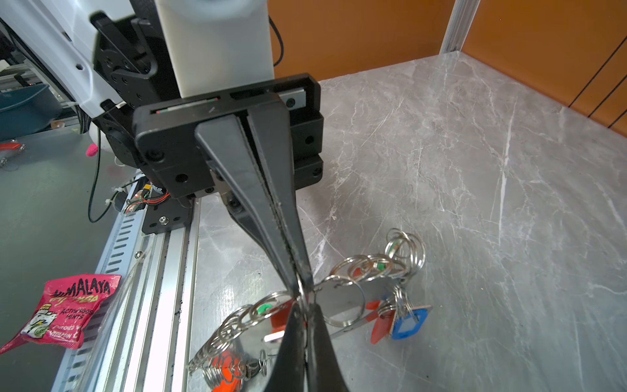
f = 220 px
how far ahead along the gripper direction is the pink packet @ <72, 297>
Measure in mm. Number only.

123

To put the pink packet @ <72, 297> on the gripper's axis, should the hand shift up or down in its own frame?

down

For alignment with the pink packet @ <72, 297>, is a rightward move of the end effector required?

no

